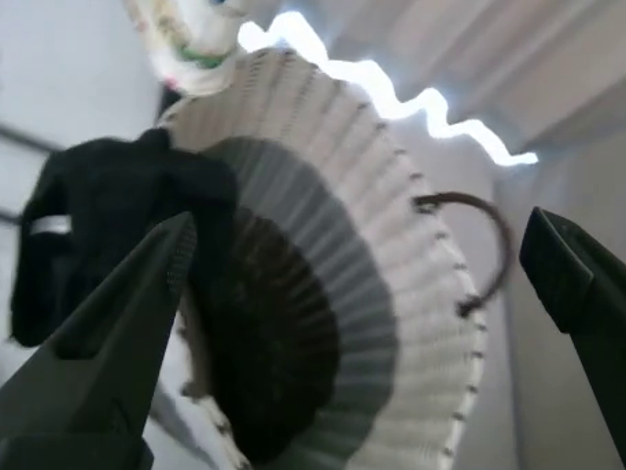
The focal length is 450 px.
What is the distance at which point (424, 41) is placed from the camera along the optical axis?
3.393ft

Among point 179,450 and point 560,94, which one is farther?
point 560,94

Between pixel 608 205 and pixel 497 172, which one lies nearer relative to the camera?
pixel 608 205

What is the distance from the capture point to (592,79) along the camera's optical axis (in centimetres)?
101.8

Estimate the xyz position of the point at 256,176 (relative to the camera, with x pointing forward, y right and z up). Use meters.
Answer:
(0.687, -0.087, 0.090)

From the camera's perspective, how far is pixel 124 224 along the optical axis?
30.9 centimetres

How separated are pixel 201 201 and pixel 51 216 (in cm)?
12.1

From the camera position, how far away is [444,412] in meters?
0.450

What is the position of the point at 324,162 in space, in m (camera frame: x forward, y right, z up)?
(0.626, 0.016, 0.101)

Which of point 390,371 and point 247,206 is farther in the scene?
point 247,206

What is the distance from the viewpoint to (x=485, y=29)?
0.969 metres

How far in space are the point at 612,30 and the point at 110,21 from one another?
1055 millimetres

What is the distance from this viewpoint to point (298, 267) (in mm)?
772

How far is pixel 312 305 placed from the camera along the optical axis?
0.774 meters

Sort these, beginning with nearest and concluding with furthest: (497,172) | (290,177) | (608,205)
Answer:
(290,177) → (608,205) → (497,172)

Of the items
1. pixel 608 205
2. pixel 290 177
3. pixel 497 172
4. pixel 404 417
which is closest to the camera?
pixel 404 417

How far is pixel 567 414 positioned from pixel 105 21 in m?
1.271

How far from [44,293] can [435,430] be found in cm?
38.2

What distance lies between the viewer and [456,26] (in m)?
0.974

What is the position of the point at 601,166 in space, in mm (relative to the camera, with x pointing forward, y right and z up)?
(1052, 696, 164)

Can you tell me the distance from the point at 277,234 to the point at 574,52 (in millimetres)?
794

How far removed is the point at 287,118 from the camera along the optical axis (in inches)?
23.70

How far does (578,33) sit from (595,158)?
1.001 feet
